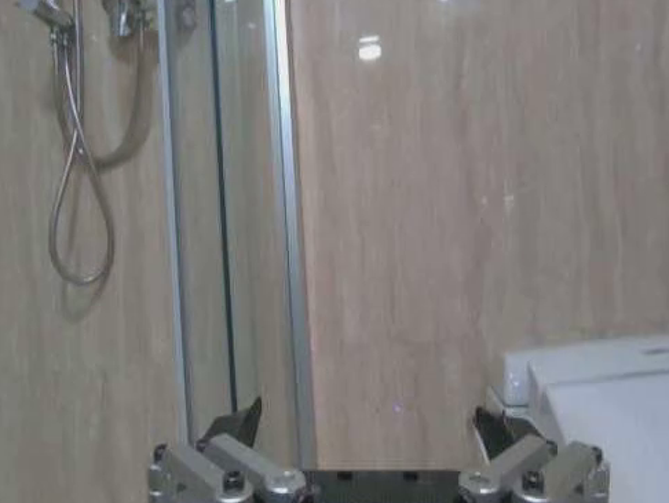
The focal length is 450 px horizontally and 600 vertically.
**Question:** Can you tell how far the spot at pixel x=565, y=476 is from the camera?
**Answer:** about 12.8 centimeters

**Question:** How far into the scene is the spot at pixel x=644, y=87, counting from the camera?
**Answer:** about 85.7 centimeters

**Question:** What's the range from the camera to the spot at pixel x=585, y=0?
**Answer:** about 88.8 centimeters

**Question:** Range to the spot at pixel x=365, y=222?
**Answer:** about 93.5 centimeters

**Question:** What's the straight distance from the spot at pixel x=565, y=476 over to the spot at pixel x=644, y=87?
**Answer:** about 96.0 centimeters

